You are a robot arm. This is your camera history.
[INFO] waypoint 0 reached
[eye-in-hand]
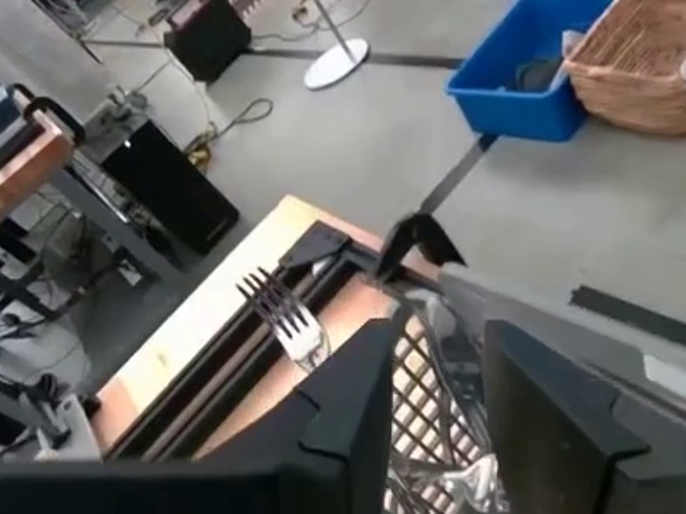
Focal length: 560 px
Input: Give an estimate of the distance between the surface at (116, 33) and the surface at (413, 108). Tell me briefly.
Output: About 435 centimeters apart.
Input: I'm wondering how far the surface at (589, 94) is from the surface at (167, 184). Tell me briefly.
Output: Best guess: 158 centimeters.
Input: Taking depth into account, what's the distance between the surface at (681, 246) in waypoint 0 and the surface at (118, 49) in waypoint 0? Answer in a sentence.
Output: It comes to 527 centimeters.
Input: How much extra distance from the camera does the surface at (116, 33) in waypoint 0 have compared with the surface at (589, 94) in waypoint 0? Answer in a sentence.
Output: The surface at (116, 33) in waypoint 0 is farther by 402 centimeters.
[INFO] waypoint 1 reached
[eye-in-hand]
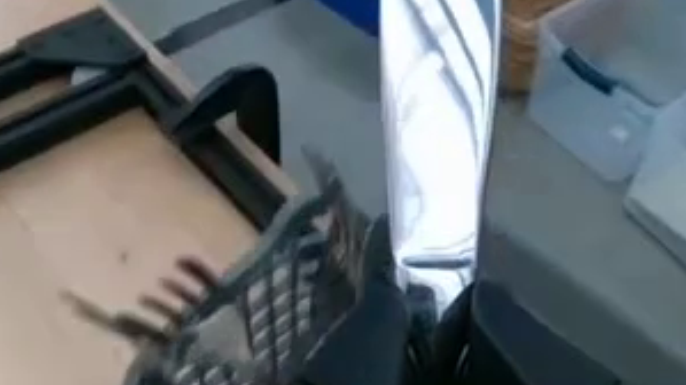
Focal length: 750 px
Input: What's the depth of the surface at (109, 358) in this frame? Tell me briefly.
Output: Estimated at 38 centimeters.
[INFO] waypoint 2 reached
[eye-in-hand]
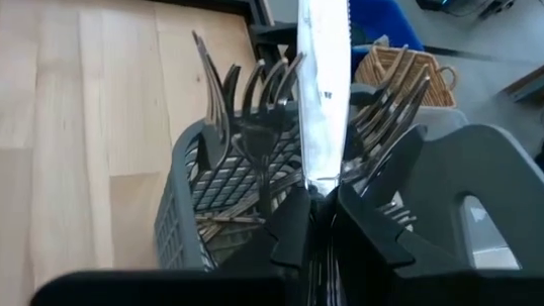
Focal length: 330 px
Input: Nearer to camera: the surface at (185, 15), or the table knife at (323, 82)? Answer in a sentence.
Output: The table knife at (323, 82) is closer.
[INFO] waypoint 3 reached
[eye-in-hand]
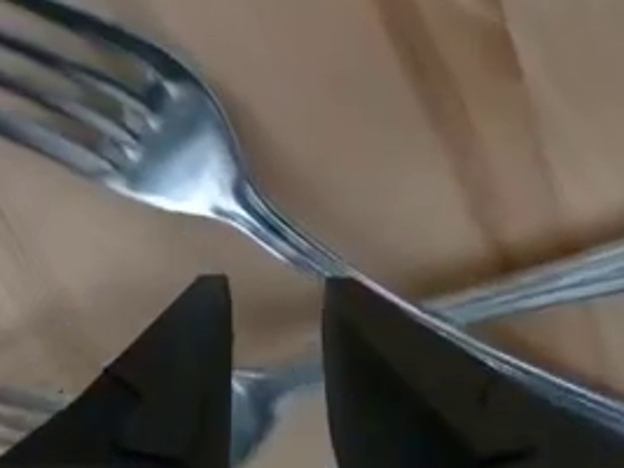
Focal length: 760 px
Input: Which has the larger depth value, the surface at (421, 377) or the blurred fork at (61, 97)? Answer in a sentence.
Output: That would be the blurred fork at (61, 97).
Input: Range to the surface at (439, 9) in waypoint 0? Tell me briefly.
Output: Estimated at 273 centimeters.
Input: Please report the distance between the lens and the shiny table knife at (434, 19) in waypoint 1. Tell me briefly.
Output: Roughly 11 centimeters from the viewpoint.
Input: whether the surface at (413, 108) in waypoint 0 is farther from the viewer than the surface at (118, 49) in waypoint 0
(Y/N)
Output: N.
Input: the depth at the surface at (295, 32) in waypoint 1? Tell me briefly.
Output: Looks like 179 centimeters.
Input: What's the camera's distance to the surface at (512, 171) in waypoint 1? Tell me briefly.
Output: Depth: 156 centimeters.
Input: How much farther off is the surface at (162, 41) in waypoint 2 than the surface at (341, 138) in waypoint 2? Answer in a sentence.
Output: That's about 21 centimeters.
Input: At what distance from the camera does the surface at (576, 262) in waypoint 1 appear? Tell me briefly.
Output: Depth: 143 centimeters.
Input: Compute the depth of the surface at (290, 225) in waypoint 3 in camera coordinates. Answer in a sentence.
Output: It's about 14 centimeters away.
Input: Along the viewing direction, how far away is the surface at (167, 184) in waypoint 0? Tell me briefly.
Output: Around 226 centimeters.
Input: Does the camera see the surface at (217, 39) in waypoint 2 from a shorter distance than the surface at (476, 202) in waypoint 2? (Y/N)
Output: N.
